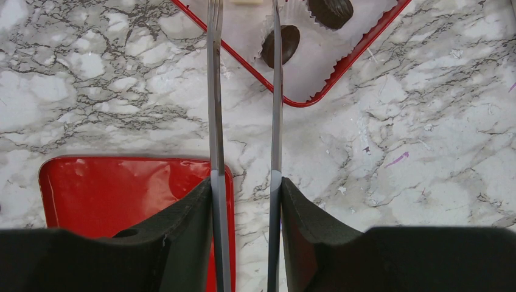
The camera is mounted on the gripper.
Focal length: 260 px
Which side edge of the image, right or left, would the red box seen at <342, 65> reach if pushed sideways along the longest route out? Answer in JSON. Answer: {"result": "left"}
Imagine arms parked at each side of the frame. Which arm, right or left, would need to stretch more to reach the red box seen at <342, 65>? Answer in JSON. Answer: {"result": "left"}
